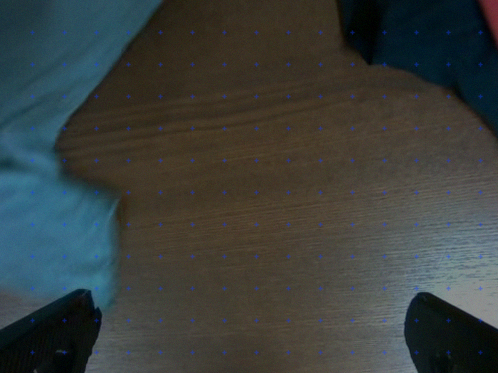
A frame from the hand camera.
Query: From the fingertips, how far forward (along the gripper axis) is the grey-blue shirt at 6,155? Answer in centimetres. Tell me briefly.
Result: 20.9 cm ahead.
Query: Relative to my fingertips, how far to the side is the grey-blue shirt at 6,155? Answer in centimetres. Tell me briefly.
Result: Probably 22.0 cm to the left.
